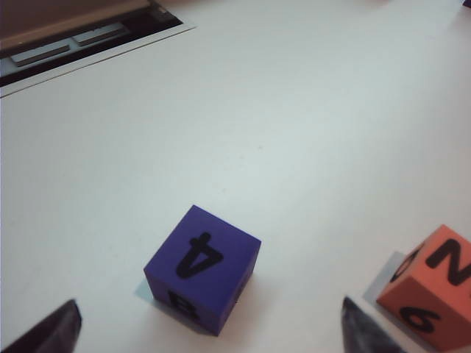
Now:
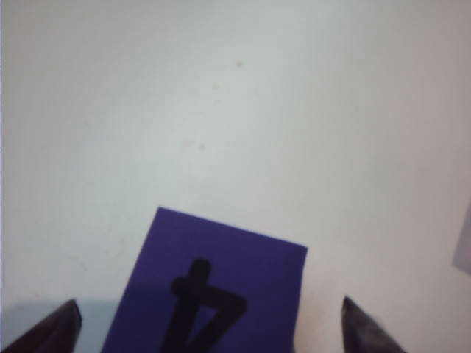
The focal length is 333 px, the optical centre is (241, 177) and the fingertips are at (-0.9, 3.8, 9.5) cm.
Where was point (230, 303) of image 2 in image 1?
[215, 255]
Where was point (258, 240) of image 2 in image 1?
[237, 231]
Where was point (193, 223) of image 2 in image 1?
[207, 216]
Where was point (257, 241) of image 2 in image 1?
[236, 231]
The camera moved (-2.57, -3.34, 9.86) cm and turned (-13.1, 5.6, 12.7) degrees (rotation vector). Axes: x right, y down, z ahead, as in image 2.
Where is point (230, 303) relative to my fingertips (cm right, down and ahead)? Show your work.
In image 1: (215, 255)
Lens distortion: small
With the camera's turn undone = (215, 255) rotated by (13.1, -5.6, -12.7) degrees = (192, 186)
Shift in y = 186 − 303 = -117 px
Pixels from centre = 186 − 177 = 9 px
Depth = (focal length × move down − pixels from centre × move ahead) ÷ shift = (333 × (-3.34) − 9 × 9.86) ÷ (-117) = (-1112.22 − 88.74) ÷ (-117) = -1200.96 ÷ (-117) = 10.3 cm
Right of the camera = (x − centre x) × depth ÷ focal length = (230 − 241) × 10.3 ÷ 333 = -0.3 cm
Down from the camera = (y − centre y) × depth ÷ focal length = (303 − 177) × 10.3 ÷ 333 = 3.9 cm
From the fingertips = (right, down, depth) − fingertips = (-0.3, 3.9, 10.3) − (-0.9, 3.8, 9.5) = (0.6, 0.1, 0.8) cm
Between the fingers? maybe
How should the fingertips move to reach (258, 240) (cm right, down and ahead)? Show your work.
In image 1: (237, 231)
Lens distortion: small
With the camera's turn undone = (237, 231) rotated by (13.1, -5.6, -12.7) degrees = (208, 158)
Shift in y = 158 − 240 = -82 px
Pixels from centre = 158 − 177 = -19 px
Depth = (focal length × move down − pixels from centre × move ahead) ÷ shift = (333 × (-3.34) − (-19) × 9.86) ÷ (-82) = (-1112.22 − (-187.34)) ÷ (-82) = -924.88 ÷ (-82) = 11.3 cm
Right of the camera = (x − centre x) × depth ÷ focal length = (258 − 241) × 11.3 ÷ 333 = 0.6 cm
Down from the camera = (y − centre y) × depth ÷ focal length = (240 − 177) × 11.3 ÷ 333 = 2.1 cm
From the fingertips = (right, down, depth) − fingertips = (0.6, 2.1, 11.3) − (-0.9, 3.8, 9.5) = (1.5, -1.7, 1.8) cm
Between the fingers? no
